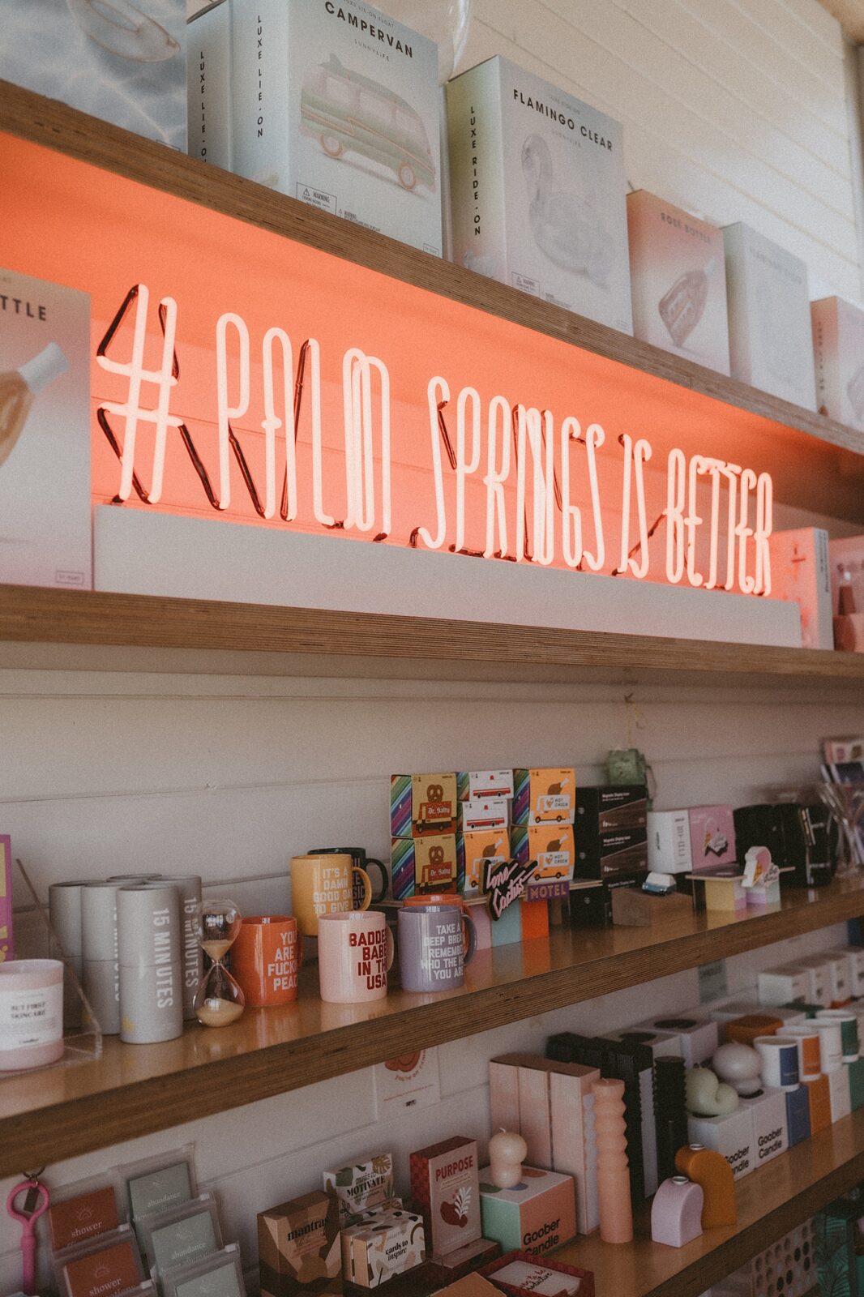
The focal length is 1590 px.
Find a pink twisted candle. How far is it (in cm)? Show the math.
Pixel: (613, 1162)
Endpoints: (607, 1080), (618, 1242)
Apparent span = √((618 − 607)² + (1242 − 1080)²) = 162 px
Actual span ≈ 20.6 cm
Distance = focal length × actual span ÷ apparent span = 1590 × 20.6 ÷ 162 = 202.2 cm
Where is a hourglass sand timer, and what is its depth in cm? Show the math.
Pixel: (217, 977)
Endpoints: (217, 901), (218, 1026)
Apparent span = √((218 − 217)² + (1026 − 901)²) = 125 px
Actual span ≈ 12.9 cm
Distance = focal length × actual span ÷ apparent span = 1590 × 12.9 ÷ 125 = 164.1 cm
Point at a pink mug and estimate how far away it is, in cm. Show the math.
Pixel: (353, 956)
Endpoints: (350, 1003), (357, 909)
Apparent span = √((357 − 350)² + (1003 − 909)²) = 94 px
Actual span ≈ 10.0 cm
Distance = focal length × actual span ÷ apparent span = 1590 × 10.0 ÷ 94 = 169.1 cm
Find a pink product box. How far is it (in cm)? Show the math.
Pixel: (677, 280)
Endpoints: (646, 190), (708, 367)
Apparent span = √((708 − 646)² + (367 − 190)²) = 188 px
Actual span ≈ 25.7 cm
Distance = focal length × actual span ÷ apparent span = 1590 × 25.7 ÷ 188 = 217.4 cm
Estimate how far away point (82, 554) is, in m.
1.509
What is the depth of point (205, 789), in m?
1.842
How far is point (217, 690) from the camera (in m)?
1.864
